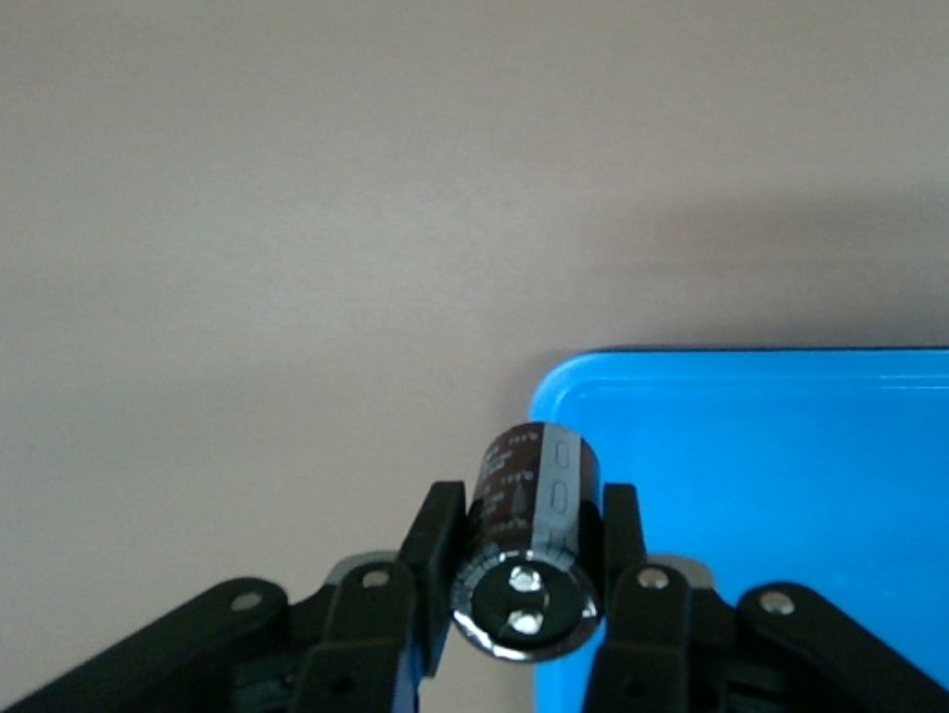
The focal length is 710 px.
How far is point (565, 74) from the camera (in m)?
0.386
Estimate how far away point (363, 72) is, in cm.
39.5
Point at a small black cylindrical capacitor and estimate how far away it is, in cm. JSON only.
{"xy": [526, 603], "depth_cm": 13.6}
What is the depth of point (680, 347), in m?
0.389
